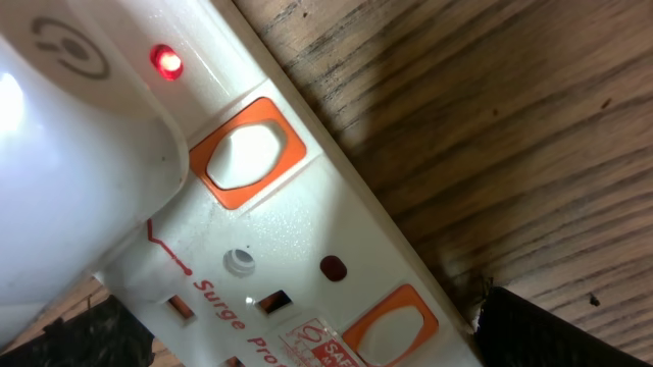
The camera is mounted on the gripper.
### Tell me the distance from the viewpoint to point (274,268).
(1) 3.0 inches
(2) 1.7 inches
1

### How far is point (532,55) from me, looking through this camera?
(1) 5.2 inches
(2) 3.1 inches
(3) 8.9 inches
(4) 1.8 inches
2

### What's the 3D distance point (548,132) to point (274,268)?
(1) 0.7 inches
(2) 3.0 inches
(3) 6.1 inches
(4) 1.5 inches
2

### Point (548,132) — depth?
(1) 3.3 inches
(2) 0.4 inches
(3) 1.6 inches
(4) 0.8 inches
1

